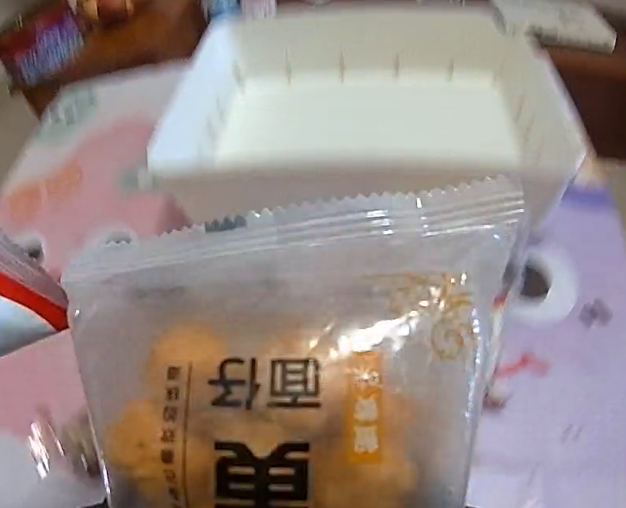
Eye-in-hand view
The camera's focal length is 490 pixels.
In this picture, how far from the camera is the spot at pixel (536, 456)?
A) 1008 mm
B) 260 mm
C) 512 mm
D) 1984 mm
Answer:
B) 260 mm
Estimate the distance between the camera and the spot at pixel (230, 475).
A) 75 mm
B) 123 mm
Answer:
A) 75 mm
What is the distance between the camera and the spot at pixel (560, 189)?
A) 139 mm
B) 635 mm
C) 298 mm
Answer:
C) 298 mm
